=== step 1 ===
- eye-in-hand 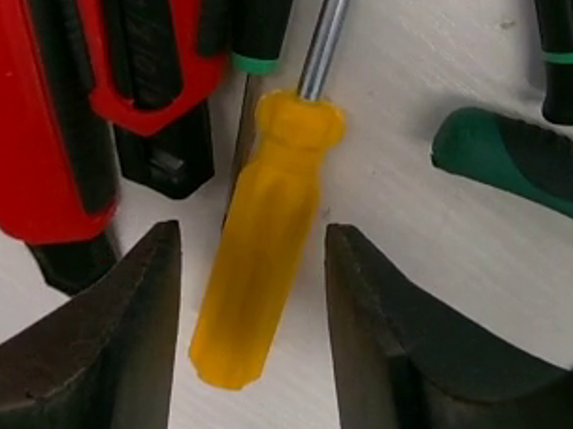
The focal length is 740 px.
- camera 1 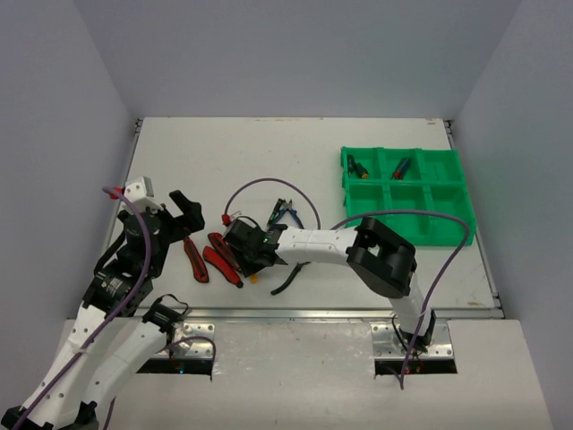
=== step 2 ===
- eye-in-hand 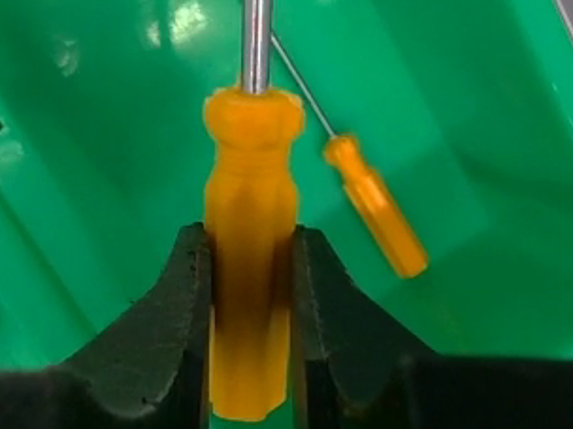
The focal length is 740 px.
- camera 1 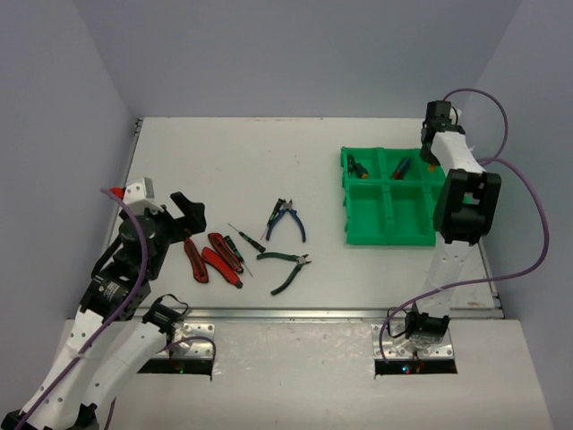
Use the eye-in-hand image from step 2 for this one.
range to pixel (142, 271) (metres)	0.189
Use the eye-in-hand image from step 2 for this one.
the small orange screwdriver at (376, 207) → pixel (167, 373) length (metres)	0.160
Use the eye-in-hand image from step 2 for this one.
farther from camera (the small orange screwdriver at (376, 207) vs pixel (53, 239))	small orange screwdriver at (376, 207)
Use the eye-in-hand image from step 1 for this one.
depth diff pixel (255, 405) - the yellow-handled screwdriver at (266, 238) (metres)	0.038
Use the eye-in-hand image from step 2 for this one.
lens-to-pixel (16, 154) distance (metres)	0.139
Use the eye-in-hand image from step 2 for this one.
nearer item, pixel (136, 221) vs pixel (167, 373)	pixel (167, 373)
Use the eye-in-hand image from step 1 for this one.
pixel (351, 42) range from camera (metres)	0.147
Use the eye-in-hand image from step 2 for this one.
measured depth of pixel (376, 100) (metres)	0.233
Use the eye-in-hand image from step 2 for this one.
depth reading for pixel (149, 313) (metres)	0.100
